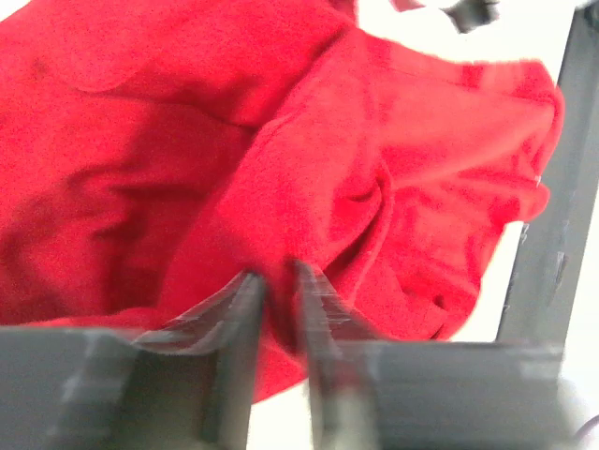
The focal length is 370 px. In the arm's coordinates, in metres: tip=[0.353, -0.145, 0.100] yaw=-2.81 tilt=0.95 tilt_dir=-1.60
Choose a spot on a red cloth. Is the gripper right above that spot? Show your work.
Red cloth: pixel (190, 142)
Where the gripper would land: (283, 270)
Error right in the picture ≈ -0.023 m
Error up in the picture ≈ 0.066 m
Picture right, in the arm's axes = (cos(yaw), sin(yaw)) = (cos(-2.81), sin(-2.81)) = (-0.946, -0.326)
Picture up, in the arm's axes = (-sin(yaw), cos(yaw)) = (0.326, -0.946)
Move = error right · picture right + error up · picture up = -0.023 · (-0.946, -0.326) + 0.066 · (0.326, -0.946) = (0.043, -0.055) m
New position = tip + move = (0.353, -0.145) + (0.043, -0.055) = (0.396, -0.200) m
Distance to move = √(0.043² + (-0.055)²) = 0.070 m
Lined up (within 0.02 m)? 0.070 ≥ 0.02, so no
